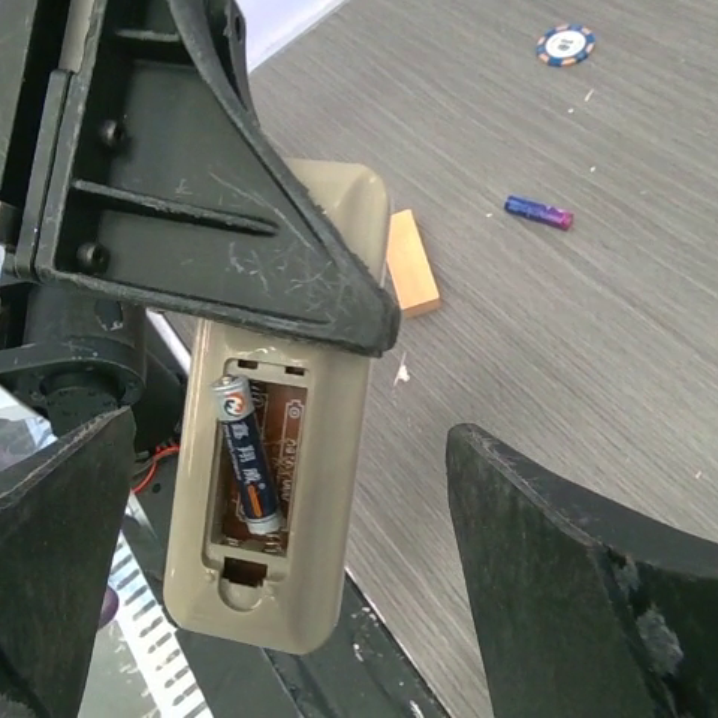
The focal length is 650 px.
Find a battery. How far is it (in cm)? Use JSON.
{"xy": [232, 388], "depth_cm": 16.7}
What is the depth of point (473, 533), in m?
0.127
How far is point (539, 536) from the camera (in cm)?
9.3
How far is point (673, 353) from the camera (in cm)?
35.9
